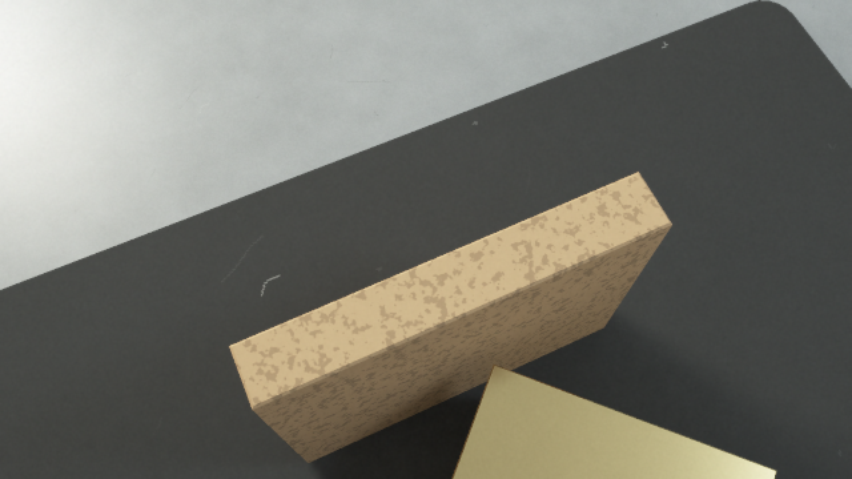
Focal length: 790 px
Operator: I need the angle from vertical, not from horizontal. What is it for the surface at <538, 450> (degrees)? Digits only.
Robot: 90
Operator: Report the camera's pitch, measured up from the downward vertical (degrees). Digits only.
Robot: 24
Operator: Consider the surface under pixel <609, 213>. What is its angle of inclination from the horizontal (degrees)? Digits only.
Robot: 0
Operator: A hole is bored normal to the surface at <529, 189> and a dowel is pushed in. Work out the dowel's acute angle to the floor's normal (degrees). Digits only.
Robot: 0
